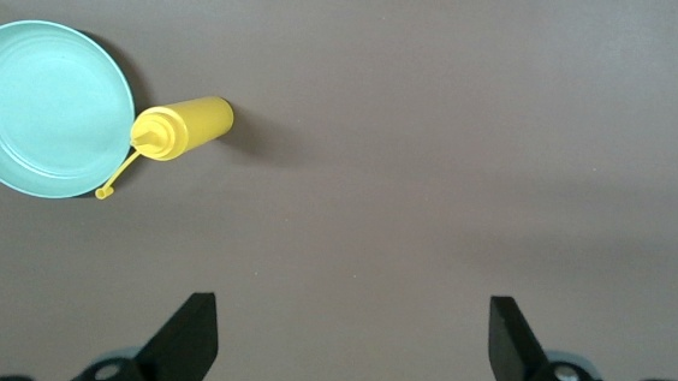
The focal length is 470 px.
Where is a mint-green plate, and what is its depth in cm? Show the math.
Location: (65, 93)
Edge pixels: (67, 28), (67, 196)
Apparent size = 196 - 28 = 168 px
True size ≈ 19.1 cm
Depth = focal length * true size / apparent size = 470 * 19.1 / 168 = 53.4 cm
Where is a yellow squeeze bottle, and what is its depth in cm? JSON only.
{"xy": [166, 131], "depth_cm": 39.7}
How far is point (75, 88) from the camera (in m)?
0.53
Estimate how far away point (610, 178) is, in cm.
55.0
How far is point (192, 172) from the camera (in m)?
0.55
